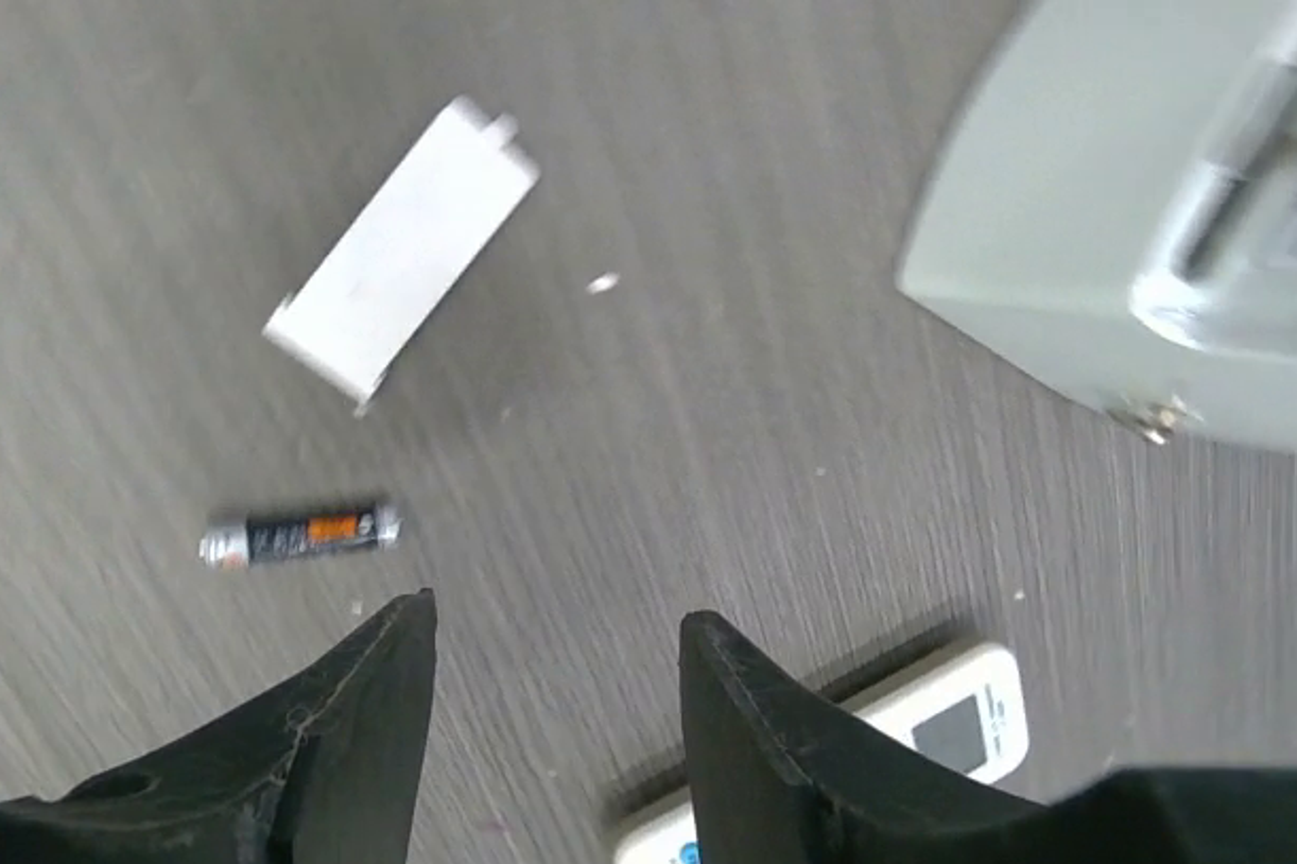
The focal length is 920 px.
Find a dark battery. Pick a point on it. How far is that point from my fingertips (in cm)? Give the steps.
Where the fingertips would meet: at (553, 617), depth ≈ 14.9 cm
Dark battery: at (245, 542), depth ≈ 20.8 cm
Forward = object depth - fingertip depth = 20.8 - 14.9 = 5.9 cm
Right of the fingertips ≈ -7.1 cm
Down from the fingertips ≈ -1.0 cm
Straight-line distance = √(forward² + right² + down²) = √(5.9² + (-7.1)² + (-1.0)²) = 9.3 cm
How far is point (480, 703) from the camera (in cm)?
24.3
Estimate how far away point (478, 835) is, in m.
0.26
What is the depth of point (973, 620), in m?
0.29
